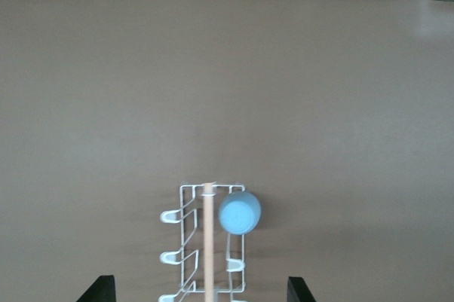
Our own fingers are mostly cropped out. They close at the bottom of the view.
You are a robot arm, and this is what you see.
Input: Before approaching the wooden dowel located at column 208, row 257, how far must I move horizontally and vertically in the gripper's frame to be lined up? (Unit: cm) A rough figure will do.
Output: 1 left, 7 down
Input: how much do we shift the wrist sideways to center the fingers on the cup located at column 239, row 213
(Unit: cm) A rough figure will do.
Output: 4 right
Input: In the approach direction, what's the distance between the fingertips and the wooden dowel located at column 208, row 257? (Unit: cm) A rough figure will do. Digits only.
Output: 28
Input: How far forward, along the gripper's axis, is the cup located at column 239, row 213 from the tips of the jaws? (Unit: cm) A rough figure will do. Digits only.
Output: 30
